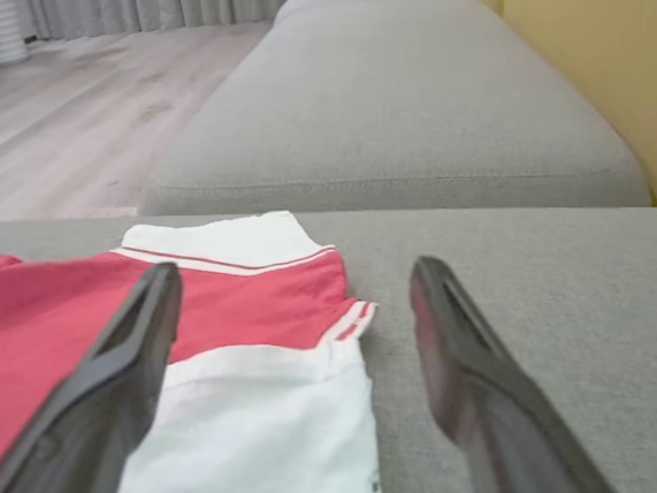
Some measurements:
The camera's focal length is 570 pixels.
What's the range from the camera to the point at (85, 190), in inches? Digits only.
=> 57.0
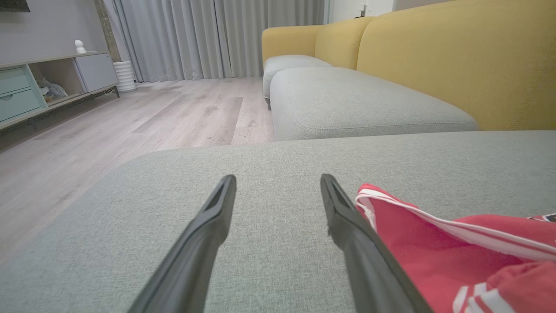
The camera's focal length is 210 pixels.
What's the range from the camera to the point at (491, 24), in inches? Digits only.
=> 22.7
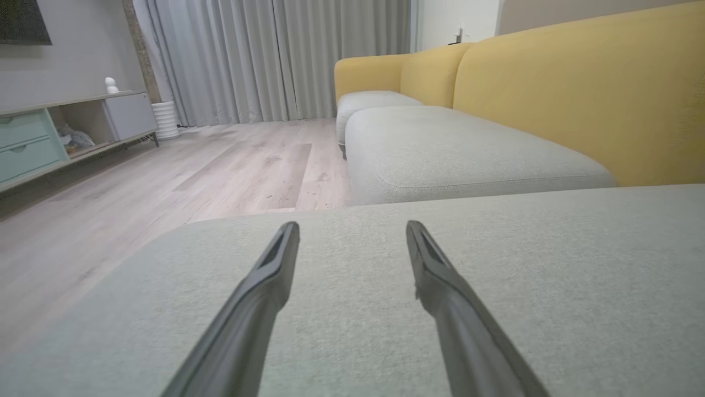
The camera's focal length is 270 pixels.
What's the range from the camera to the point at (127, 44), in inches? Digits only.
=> 98.4
